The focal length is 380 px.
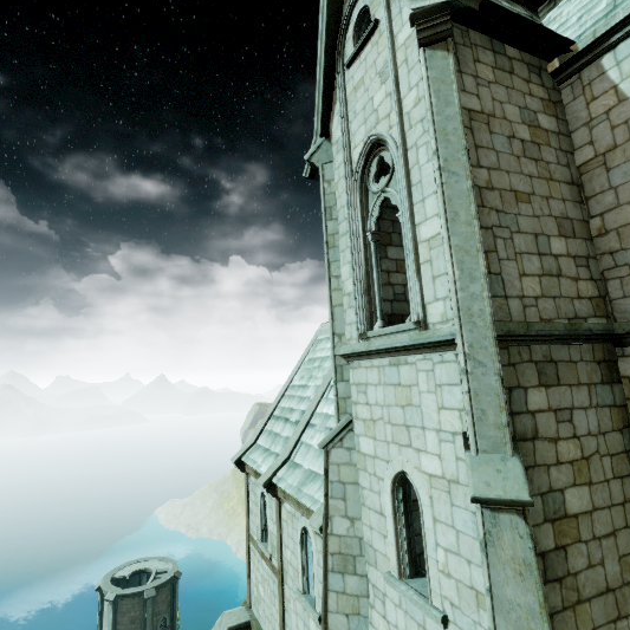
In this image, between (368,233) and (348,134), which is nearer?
(368,233)

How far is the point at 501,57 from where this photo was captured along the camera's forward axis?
6930 mm

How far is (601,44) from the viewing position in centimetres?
675

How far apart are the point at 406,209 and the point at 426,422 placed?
3.73 m

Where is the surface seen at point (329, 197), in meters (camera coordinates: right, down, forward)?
(0.35, -2.96, 9.40)

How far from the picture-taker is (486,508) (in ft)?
16.0

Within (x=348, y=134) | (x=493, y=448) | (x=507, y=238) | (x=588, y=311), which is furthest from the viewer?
(x=348, y=134)

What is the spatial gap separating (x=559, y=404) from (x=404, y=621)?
4668mm

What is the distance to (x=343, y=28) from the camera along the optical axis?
9.00m

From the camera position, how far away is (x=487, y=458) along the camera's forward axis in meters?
5.17

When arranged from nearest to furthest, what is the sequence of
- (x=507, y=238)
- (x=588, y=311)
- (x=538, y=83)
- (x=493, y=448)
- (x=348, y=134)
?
(x=493, y=448) < (x=507, y=238) < (x=588, y=311) < (x=538, y=83) < (x=348, y=134)

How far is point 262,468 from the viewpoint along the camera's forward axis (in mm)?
13887

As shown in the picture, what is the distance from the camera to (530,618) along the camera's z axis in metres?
4.55

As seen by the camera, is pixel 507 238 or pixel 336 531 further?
pixel 336 531

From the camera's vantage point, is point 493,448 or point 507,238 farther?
point 507,238

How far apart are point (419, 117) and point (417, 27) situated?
4.38ft

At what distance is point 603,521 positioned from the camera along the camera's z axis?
19.2 feet

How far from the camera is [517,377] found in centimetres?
558

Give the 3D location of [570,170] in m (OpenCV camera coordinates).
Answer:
(4.77, -2.72, 7.15)

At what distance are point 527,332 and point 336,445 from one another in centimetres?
476

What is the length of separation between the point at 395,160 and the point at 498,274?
10.0ft

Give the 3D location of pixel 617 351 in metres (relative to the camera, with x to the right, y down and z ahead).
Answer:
(5.17, 0.61, 6.71)

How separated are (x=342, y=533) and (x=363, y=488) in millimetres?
1103
